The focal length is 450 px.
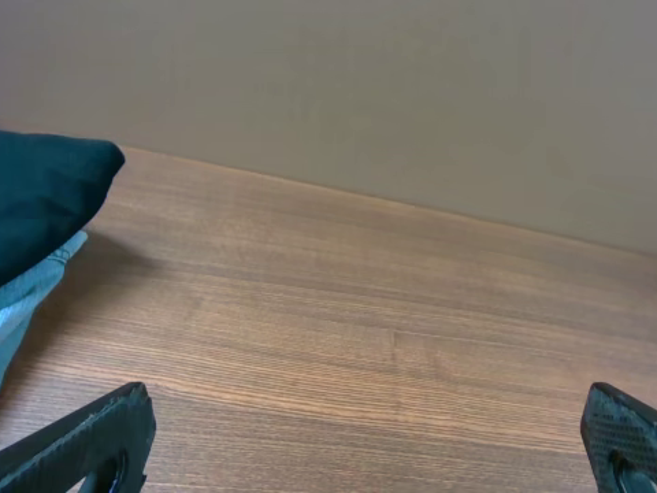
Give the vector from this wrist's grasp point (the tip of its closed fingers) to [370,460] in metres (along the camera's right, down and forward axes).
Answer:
(0.018, 0.100, 0.180)

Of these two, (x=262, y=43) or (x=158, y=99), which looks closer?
(x=262, y=43)

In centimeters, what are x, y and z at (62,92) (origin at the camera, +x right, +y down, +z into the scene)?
(-32.9, -19.1, 58.1)

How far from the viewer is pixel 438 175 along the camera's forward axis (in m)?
0.602

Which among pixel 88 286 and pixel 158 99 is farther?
pixel 158 99

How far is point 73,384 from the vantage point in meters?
0.288

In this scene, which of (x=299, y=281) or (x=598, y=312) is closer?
(x=299, y=281)

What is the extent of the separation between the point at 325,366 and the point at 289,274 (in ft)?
0.388

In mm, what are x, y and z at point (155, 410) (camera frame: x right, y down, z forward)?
(-105, 100, 281)

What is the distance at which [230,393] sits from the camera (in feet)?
0.986

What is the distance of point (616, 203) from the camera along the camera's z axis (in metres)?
0.603

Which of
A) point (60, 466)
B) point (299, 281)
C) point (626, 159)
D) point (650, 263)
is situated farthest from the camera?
point (650, 263)

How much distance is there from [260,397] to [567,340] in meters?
0.304

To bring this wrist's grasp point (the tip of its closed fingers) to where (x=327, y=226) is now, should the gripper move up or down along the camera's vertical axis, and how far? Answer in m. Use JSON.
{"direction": "up", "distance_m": 0.057}

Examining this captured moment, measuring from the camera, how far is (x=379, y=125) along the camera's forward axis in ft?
1.873

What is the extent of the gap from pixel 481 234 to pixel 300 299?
30.4 centimetres

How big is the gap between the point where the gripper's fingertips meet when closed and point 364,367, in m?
0.254

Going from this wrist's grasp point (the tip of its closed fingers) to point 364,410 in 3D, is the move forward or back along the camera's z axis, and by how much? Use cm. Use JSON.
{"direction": "forward", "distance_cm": 21.2}

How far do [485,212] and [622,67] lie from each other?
0.808 ft

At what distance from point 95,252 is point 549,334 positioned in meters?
0.428

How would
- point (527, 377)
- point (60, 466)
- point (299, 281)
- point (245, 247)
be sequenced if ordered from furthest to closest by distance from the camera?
point (245, 247) → point (299, 281) → point (527, 377) → point (60, 466)

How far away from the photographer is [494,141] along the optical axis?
0.570m

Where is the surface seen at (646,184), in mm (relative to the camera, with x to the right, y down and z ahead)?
(450, -88, 584)

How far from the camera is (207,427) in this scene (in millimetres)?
276

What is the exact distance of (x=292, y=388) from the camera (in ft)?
1.027

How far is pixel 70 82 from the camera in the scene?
0.574 m

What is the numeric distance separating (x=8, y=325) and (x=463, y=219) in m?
0.513
